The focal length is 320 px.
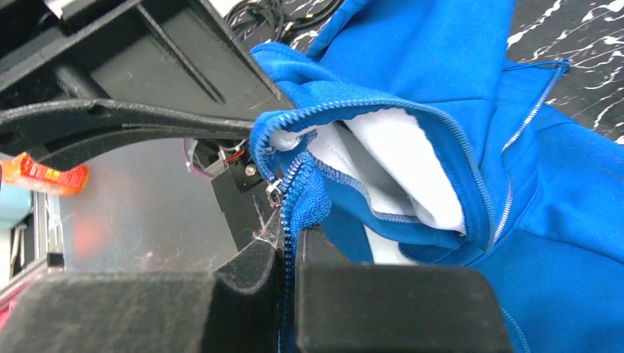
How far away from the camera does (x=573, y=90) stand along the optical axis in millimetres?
365

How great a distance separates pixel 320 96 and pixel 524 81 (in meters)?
0.317

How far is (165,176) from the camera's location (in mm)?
590

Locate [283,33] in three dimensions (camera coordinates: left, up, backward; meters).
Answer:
(0.051, 0.259, -0.562)

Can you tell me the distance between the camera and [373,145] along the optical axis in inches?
6.21

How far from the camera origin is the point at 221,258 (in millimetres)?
487

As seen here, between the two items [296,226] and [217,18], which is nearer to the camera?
[296,226]

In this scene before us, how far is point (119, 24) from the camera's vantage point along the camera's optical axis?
0.407 ft

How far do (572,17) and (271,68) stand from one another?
442 millimetres

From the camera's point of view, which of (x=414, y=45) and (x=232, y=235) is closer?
(x=414, y=45)

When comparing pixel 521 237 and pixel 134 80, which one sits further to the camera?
pixel 521 237

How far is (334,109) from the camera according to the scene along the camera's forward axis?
0.128 metres

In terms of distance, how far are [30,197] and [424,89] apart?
926 millimetres

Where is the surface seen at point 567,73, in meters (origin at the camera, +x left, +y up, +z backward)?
(-0.301, 0.125, -0.373)

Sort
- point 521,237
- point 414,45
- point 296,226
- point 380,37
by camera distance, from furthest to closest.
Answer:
point 380,37
point 414,45
point 521,237
point 296,226

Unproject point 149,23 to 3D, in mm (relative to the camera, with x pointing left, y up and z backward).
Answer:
(66, 63, -128)

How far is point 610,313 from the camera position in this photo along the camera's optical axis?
9.49 inches

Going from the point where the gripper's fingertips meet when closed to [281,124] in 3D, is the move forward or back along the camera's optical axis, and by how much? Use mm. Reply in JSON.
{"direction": "back", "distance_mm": 26}

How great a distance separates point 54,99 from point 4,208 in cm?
87.2

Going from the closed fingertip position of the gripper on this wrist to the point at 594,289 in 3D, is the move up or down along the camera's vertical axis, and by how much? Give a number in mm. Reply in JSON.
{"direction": "down", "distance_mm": 71}

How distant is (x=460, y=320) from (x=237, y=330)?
35mm

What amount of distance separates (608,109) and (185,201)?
59.2cm

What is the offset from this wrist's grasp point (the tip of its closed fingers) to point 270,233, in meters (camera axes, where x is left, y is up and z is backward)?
(0.007, -0.001, 0.039)

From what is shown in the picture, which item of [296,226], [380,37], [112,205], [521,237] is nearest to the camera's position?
[296,226]

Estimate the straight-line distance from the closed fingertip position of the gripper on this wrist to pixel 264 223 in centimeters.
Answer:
33.4

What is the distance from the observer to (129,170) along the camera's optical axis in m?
0.638

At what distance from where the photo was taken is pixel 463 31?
0.347 meters
